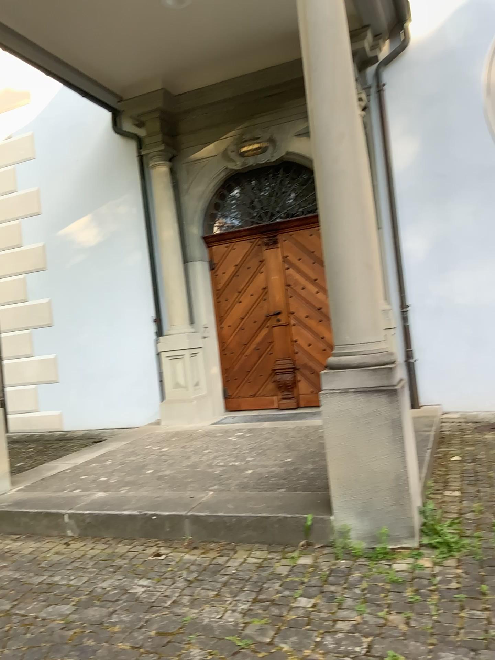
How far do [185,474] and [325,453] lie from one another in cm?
145

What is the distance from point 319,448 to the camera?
4422 millimetres

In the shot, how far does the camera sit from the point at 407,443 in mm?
2791

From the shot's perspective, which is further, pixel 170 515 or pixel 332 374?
pixel 170 515

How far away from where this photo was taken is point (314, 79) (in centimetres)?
301

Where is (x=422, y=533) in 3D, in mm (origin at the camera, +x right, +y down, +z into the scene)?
(920, 1099, 2859)

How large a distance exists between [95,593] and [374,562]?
4.50 ft

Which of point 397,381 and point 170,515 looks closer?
point 397,381

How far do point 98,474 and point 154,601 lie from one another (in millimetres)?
1980

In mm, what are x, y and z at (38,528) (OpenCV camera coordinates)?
(-1403, 1390, 3705)

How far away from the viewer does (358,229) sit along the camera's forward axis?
2957 millimetres

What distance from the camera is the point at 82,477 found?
4.34 metres

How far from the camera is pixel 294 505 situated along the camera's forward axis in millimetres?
3176

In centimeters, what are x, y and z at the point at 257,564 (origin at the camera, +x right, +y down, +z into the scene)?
(6, 123, 279)

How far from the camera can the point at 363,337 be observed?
2934 millimetres

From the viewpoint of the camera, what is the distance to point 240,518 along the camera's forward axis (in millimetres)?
3139

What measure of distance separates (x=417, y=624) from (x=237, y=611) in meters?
0.75

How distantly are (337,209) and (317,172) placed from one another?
25cm

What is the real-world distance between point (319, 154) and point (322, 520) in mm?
2013

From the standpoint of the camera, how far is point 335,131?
9.77ft
